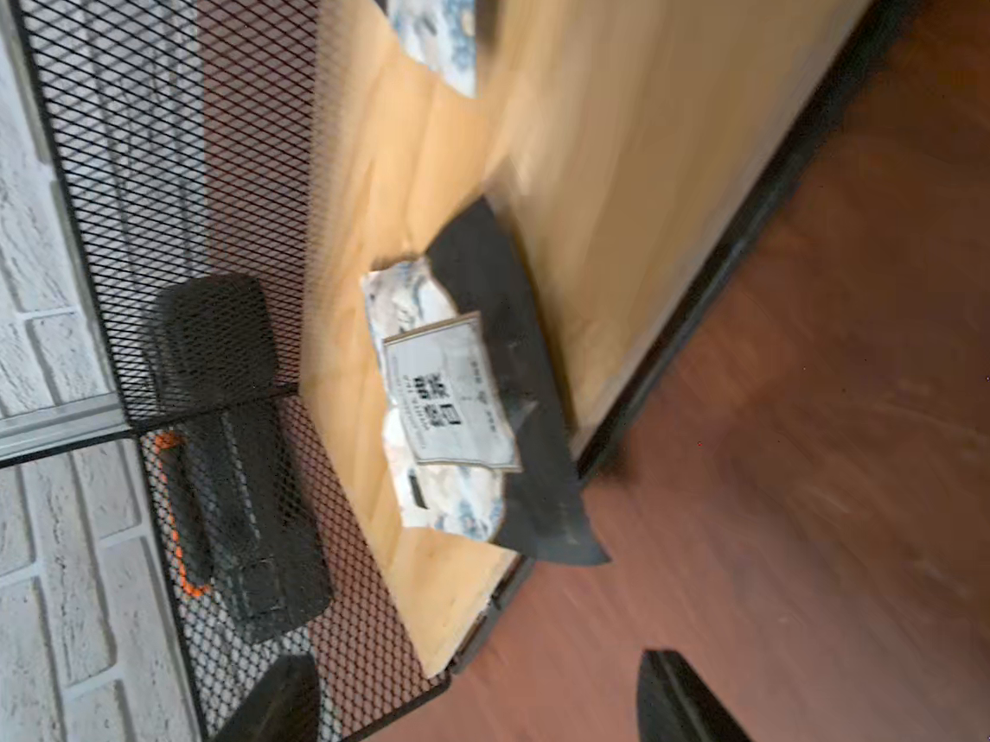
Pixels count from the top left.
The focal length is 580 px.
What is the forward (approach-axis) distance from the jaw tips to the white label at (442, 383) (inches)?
approximately 3 inches
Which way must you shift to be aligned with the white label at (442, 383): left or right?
left
